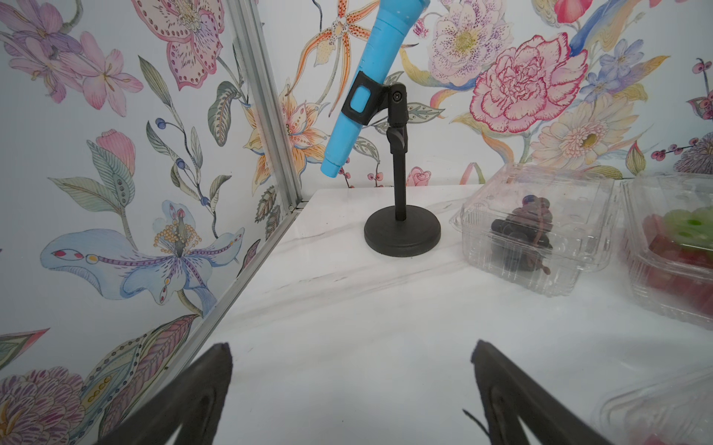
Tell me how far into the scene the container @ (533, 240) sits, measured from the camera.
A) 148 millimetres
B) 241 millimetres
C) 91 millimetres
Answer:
B)
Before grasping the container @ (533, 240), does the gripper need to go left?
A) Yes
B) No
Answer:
B)
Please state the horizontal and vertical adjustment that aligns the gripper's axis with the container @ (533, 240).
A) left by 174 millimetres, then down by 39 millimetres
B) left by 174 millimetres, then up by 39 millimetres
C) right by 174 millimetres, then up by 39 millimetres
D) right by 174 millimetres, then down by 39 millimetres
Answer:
D)
